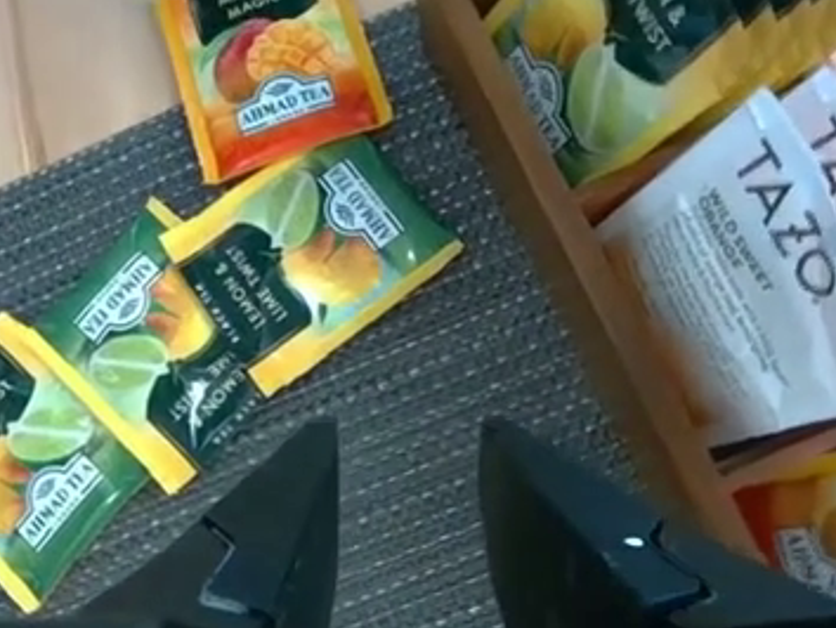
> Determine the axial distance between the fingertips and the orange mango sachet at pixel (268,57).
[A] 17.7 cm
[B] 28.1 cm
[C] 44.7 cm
A
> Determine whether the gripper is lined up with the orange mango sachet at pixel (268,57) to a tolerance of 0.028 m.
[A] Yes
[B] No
B
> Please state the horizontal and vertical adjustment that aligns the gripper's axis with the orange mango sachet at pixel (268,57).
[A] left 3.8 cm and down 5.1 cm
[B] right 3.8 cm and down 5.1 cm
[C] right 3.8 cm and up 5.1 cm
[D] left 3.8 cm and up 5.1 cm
D
